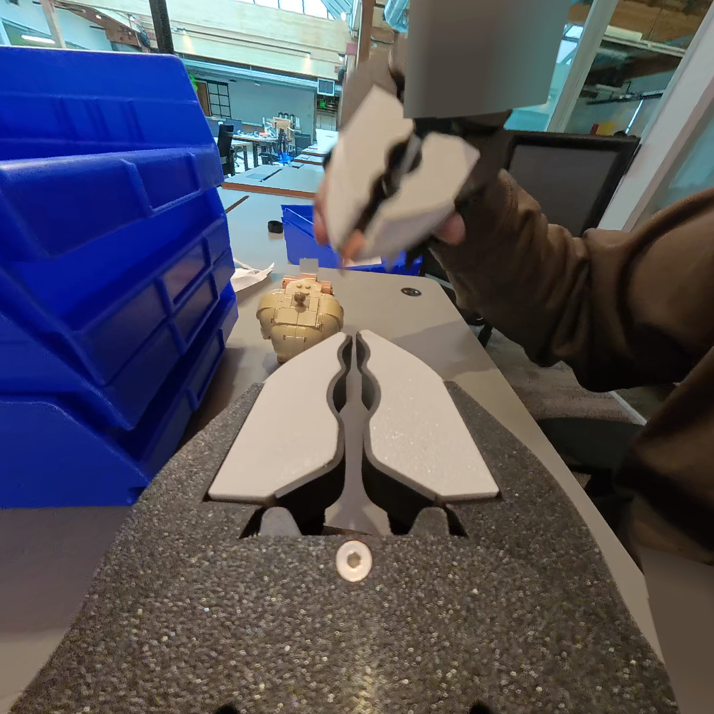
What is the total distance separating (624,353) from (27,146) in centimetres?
54.9

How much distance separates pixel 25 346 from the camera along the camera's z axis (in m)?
0.101

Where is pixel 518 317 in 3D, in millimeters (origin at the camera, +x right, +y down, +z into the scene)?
(179, -44, 332)

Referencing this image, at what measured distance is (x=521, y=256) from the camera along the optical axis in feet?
0.933

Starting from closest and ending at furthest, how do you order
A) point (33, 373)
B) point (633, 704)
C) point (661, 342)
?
point (633, 704), point (33, 373), point (661, 342)

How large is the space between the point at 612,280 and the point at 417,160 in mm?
277

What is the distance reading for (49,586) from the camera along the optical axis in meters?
0.148

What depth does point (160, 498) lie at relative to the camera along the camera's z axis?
0.063 m

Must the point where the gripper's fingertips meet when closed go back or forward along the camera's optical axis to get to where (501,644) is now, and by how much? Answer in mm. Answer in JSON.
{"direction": "back", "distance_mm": 103}

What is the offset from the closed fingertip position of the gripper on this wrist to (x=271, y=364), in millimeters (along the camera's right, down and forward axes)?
(-87, 18, 164)

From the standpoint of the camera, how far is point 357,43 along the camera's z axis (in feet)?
15.811

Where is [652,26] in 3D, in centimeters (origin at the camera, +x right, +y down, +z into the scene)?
(335.9, -375.3, 340.6)

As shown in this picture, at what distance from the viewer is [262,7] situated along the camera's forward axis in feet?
15.439

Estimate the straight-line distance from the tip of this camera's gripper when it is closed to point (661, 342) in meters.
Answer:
0.318

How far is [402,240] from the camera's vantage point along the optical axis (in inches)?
5.24

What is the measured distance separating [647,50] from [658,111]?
346.3 centimetres

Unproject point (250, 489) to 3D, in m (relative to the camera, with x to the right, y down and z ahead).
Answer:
(-0.023, 0.029, 0.065)

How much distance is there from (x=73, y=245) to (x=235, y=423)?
0.087 meters

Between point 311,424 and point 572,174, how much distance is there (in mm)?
850

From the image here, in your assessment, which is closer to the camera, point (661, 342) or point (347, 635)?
point (347, 635)

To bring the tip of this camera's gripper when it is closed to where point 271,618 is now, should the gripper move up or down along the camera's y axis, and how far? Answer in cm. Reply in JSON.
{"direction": "down", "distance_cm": 4.8}

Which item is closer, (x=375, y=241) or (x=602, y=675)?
(x=602, y=675)

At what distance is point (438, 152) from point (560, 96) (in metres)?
3.105

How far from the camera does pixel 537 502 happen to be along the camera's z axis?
62 mm

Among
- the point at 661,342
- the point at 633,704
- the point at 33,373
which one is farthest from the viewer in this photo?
the point at 661,342

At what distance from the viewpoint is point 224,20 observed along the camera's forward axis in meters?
4.757

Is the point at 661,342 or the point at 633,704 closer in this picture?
the point at 633,704
